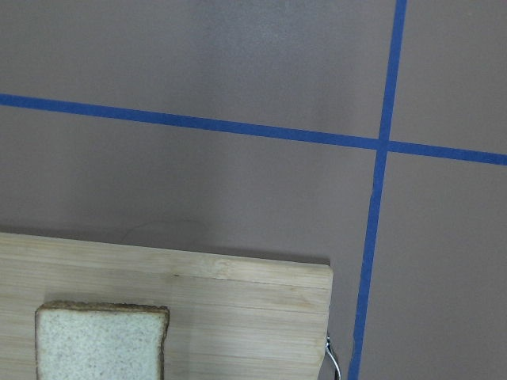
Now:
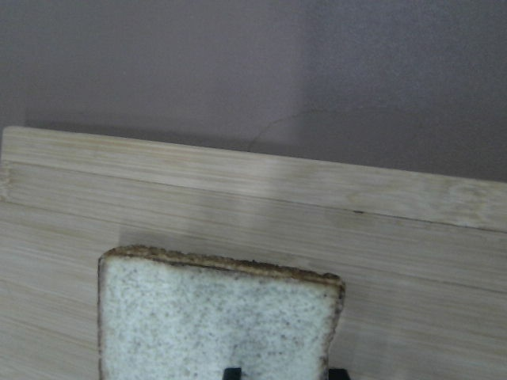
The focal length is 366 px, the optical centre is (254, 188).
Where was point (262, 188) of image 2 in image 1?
[128, 266]
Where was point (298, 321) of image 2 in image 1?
[147, 331]
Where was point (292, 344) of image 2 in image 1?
[144, 342]
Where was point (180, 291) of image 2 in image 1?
[84, 324]
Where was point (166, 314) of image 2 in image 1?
[77, 337]
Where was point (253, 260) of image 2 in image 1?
[125, 303]
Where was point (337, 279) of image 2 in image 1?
[165, 308]
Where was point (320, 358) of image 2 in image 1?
[158, 347]
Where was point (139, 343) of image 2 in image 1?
[61, 355]
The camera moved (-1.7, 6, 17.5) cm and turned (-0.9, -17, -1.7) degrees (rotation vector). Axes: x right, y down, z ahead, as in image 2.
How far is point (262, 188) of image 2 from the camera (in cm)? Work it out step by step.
Same point in image 1: (128, 266)
Lens distortion: small
Corrected for the turn = (128, 266) rotated by (0.9, 17, 1.7) degrees = (239, 254)
Disparity in y = 254 - 188 = 66 px
Pixels from centre = 254 - 188 = 66 px
Depth = (focal length × move down - pixels from centre × move ahead) / disparity = (366 × 6 - 66 × 17.5) / 66 = (2196 - 1155) / 66 = 1041 / 66 = 15.8 cm
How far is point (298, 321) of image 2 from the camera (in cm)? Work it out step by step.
Same point in image 1: (147, 331)
Lens distortion: small
Corrected for the turn = (147, 331) rotated by (0.9, 17, 1.7) degrees = (255, 317)
Disparity in x = 255 - 298 = -43 px
Pixels from centre = 255 - 254 = 1 px
Depth = (focal length × move right - pixels from centre × move ahead) / disparity = (366 × (-1.7) - 1 × 17.5) / (-43) = (-622.2 - 17.5) / (-43) = -639.7 / (-43) = 14.9 cm
